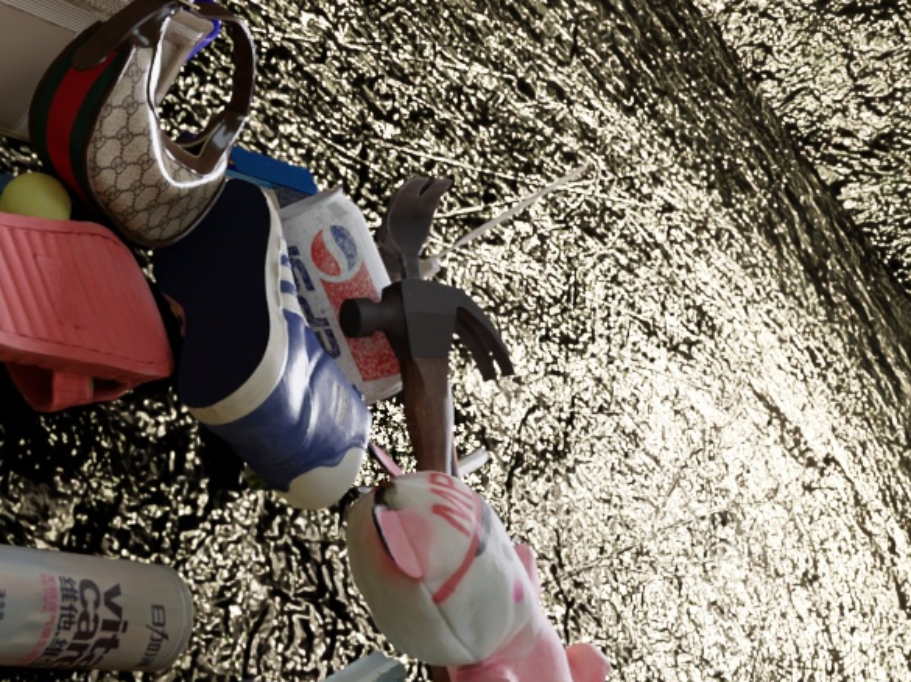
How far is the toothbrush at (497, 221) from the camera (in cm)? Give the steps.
Edge pixels: (419, 276), (590, 163)
Actual span parallel to the image plane ≈ 16.1 cm
Apparent span = √((590 - 419)² + (276 - 163)²) = 205 px
Focal length ≈ 1430 px
Depth = focal length · actual span / apparent span = 1430 · 16.1 / 205 = 112.3 cm
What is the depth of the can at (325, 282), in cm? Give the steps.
Edge pixels: (312, 194), (386, 399)
Actual span parallel to the image plane ≈ 14.5 cm
Apparent span = √((386 - 312)² + (399 - 194)²) = 218 px
Depth = focal length · actual span / apparent span = 1430 · 14.5 / 218 = 95.1 cm
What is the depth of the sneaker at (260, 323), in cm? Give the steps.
Edge pixels: (204, 216), (332, 506)
Actual span parallel to the image plane ≈ 19.2 cm
Apparent span = √((332 - 204)² + (506 - 216)²) = 317 px
Depth = focal length · actual span / apparent span = 1430 · 19.2 / 317 = 86.6 cm
